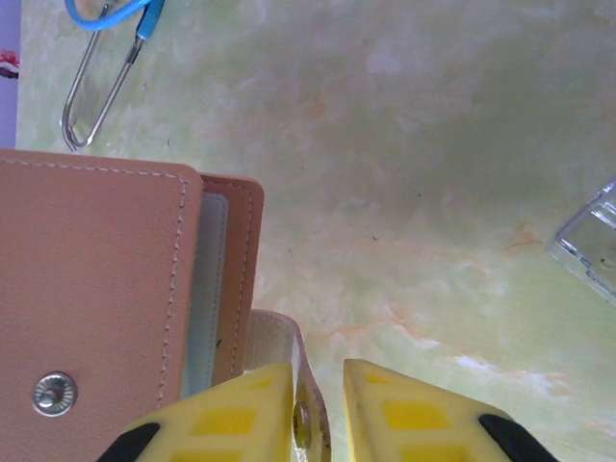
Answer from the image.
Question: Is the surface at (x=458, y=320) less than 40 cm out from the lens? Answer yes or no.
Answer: yes

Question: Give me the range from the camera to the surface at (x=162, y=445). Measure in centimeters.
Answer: approx. 5.8 cm

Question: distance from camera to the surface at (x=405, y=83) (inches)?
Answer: approx. 7.1 in

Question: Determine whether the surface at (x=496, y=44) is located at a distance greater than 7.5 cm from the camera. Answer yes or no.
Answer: yes

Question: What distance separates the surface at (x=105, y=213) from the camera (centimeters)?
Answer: approx. 8.5 cm

